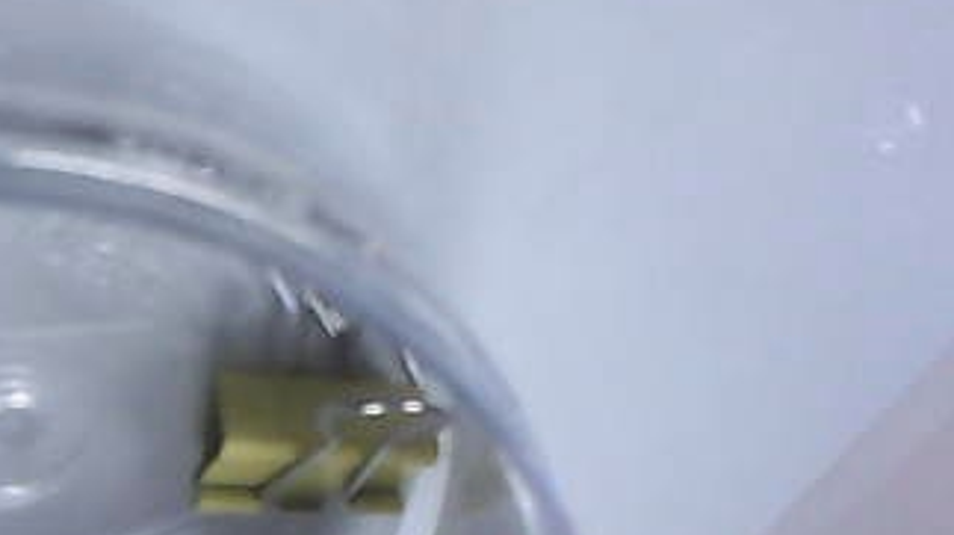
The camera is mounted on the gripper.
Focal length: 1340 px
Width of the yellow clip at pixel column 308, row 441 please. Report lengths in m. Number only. 0.015
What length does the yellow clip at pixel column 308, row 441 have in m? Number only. 0.026
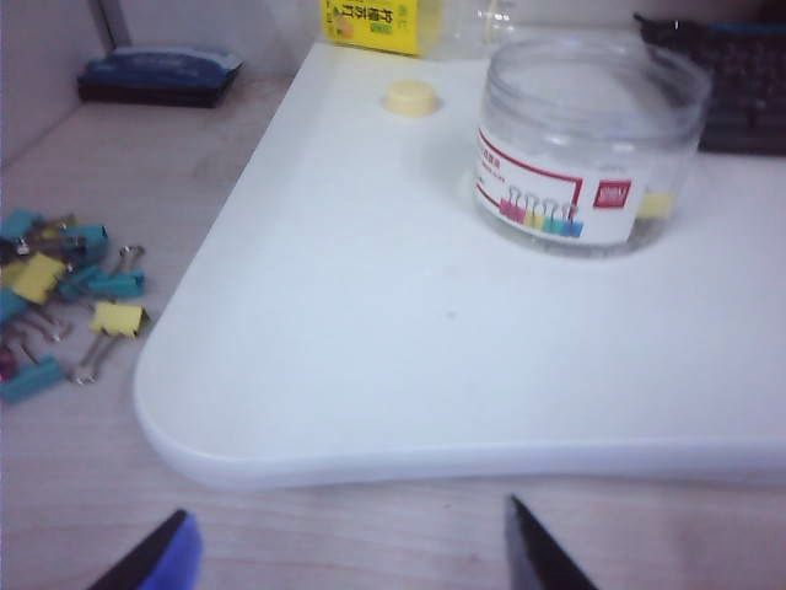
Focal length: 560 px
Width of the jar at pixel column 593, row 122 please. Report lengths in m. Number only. 0.091
